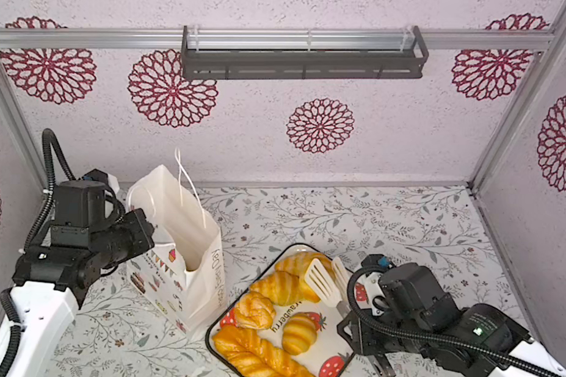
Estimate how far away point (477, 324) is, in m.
0.52
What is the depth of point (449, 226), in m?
1.16
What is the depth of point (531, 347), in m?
0.49
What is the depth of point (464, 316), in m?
0.53
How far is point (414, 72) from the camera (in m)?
0.92
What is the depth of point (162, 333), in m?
0.97
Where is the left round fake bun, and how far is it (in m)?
(255, 310), 0.951 m
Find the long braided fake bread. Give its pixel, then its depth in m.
(269, 368), 0.880 m
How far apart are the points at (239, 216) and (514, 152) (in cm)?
70.9
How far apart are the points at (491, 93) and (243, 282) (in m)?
0.74
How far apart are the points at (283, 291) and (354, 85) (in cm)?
50.8
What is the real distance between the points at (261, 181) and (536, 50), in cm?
70.0
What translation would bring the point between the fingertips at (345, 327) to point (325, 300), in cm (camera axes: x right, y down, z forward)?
-3.0, -4.2, 2.1
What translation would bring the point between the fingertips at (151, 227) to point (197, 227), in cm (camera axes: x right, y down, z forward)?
6.9, 0.0, 10.9
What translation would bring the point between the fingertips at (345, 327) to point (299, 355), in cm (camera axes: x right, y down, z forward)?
-5.8, 9.2, 15.5
